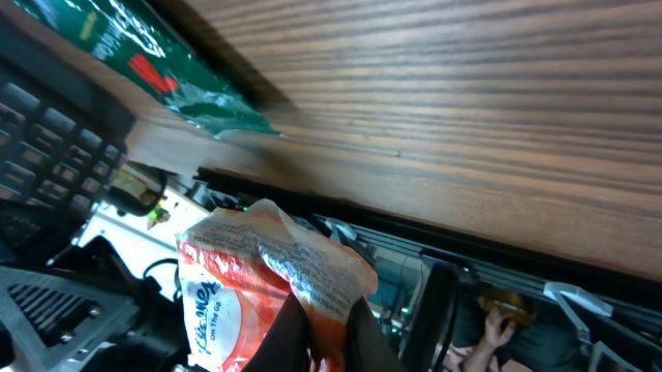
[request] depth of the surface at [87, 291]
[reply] About 22.1 centimeters
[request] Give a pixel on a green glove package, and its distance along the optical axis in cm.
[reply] [177, 71], 20.6 centimeters
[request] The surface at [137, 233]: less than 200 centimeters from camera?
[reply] No
